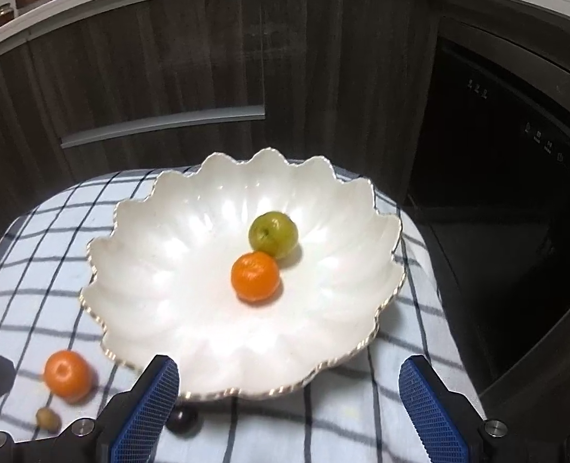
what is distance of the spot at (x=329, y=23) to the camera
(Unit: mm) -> roughly 648 mm
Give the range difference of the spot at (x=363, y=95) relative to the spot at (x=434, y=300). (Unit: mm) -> roughly 480 mm
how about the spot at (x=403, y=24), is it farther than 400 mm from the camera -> yep
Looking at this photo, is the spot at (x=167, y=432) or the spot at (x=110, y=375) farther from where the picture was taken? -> the spot at (x=110, y=375)
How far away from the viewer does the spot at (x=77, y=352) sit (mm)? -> roughly 241 mm
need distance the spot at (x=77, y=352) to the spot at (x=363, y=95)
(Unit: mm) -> roughly 796 mm
